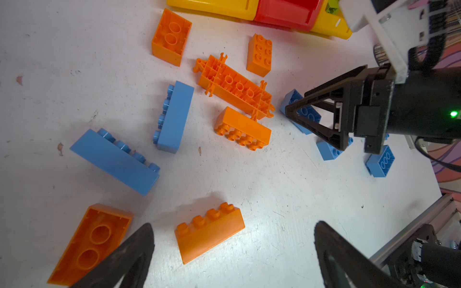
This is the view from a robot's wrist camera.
**Question:** If the camera pans steadily, which direction, right or left, makes the shorter blue brick located at (x=378, y=164) drop out of view soonest?
**Answer:** Left.

**Question:** Using top-left origin pixel coordinates, which of the orange brick located at (x=172, y=34) or the shorter blue brick located at (x=378, y=164) has the maximum vertical coordinate?
**Answer:** The shorter blue brick.

**Question:** If the orange brick located at (x=172, y=34) were slid straight toward the shorter blue brick located at (x=378, y=164), would it move left or right across the image?
**Answer:** Right.

**Question:** Suppose the shorter blue brick located at (x=378, y=164) and the orange brick located at (x=172, y=34) were aligned directly in front of the lens, one behind the other. Which would be hidden, the shorter blue brick located at (x=378, y=164) or the orange brick located at (x=172, y=34)?
**Answer:** The shorter blue brick.

**Question:** A list sorted from nearest to farthest from the camera puts the shorter blue brick located at (x=378, y=164) before the orange brick located at (x=172, y=34). Is that order correct or wrong?
**Answer:** Wrong.

